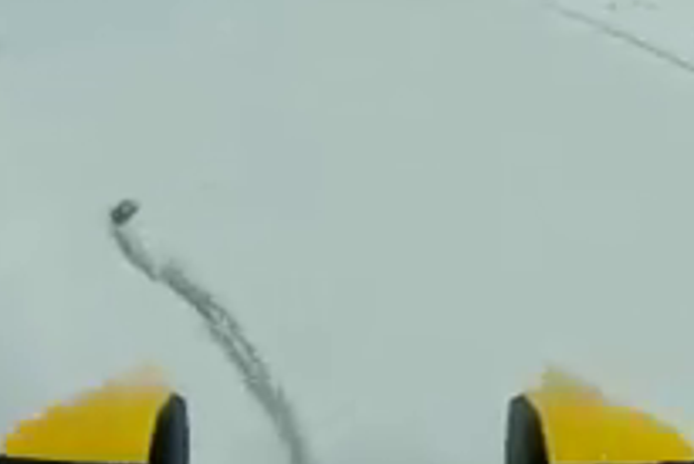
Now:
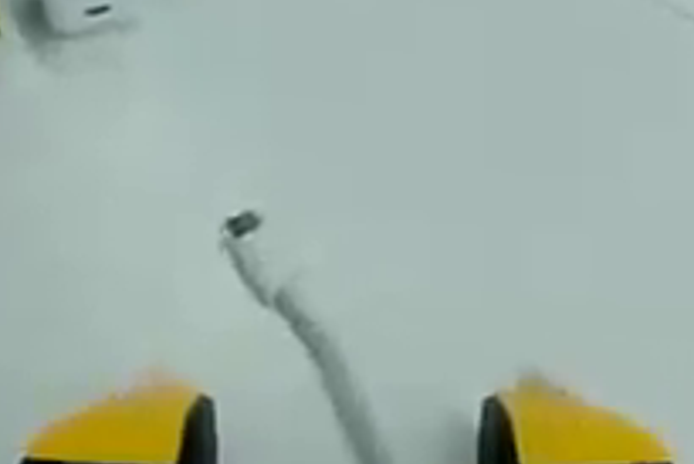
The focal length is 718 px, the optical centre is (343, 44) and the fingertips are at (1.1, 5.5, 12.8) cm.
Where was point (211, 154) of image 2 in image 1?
[82, 155]
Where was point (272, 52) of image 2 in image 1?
[124, 57]
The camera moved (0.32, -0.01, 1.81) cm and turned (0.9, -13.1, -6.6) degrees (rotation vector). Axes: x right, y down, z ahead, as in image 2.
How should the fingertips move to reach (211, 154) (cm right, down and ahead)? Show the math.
Match in image 1: (82, 155)
Lens distortion: too large to triangulate
Depth: about 18.9 cm
Right of the camera = (x - centre x) * depth / focal length = (211 - 343) * 18.9 / 718 = -3.5 cm
Down from the camera = (y - centre y) * depth / focal length = (154 - 44) * 18.9 / 718 = 2.9 cm
From the fingertips = (right, down, depth) - fingertips = (-3.5, 2.9, 18.9) - (1.1, 5.5, 12.8) = (-4.6, -2.6, 6.1) cm
Between the fingers? no
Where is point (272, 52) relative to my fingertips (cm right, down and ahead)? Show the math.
Match in image 1: (124, 57)
Lens distortion: too large to triangulate
Depth: about 23.7 cm
Right of the camera = (x - centre x) * depth / focal length = (272 - 343) * 23.7 / 718 = -2.3 cm
Down from the camera = (y - centre y) * depth / focal length = (52 - 44) * 23.7 / 718 = 0.3 cm
From the fingertips = (right, down, depth) - fingertips = (-2.3, 0.3, 23.7) - (1.1, 5.5, 12.8) = (-3.4, -5.2, 10.9) cm
Between the fingers? no
